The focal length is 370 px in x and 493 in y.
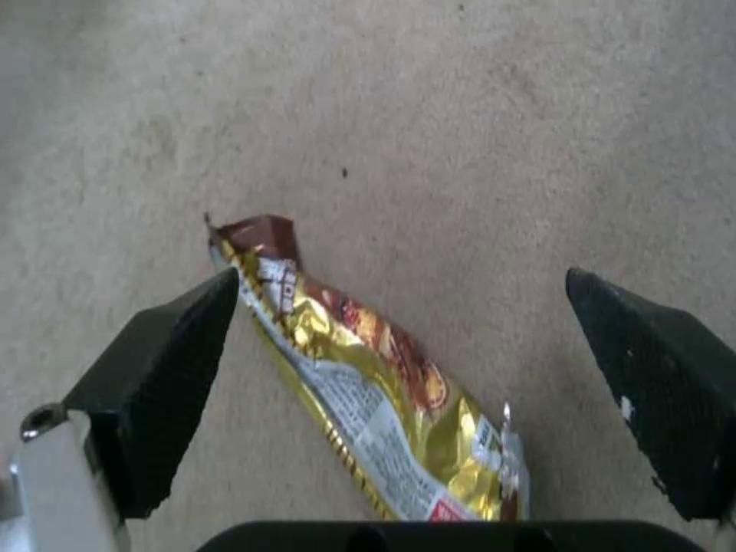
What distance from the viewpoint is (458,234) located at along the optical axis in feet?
0.690

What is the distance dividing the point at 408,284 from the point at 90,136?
20.2cm

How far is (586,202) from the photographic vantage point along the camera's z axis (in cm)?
20.8

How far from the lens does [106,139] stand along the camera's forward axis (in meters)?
0.224

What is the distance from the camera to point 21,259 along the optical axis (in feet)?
0.715

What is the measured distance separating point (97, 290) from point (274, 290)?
0.368 feet

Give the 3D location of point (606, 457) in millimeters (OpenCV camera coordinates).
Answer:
(123, 71, 193)

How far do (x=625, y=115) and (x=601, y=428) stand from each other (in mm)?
133

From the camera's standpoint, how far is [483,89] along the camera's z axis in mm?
218

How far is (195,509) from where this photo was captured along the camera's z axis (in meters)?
0.201

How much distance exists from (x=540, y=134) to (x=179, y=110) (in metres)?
0.213

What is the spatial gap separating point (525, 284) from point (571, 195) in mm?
46

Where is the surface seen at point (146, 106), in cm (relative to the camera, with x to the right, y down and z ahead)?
(-13.5, -7.6, 22.5)

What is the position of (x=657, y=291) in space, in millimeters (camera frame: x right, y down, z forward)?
(157, 7, 201)

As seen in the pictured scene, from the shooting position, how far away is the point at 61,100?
0.226 m

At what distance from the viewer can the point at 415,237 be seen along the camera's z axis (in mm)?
211

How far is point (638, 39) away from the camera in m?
0.217

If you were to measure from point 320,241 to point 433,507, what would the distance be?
0.118 m
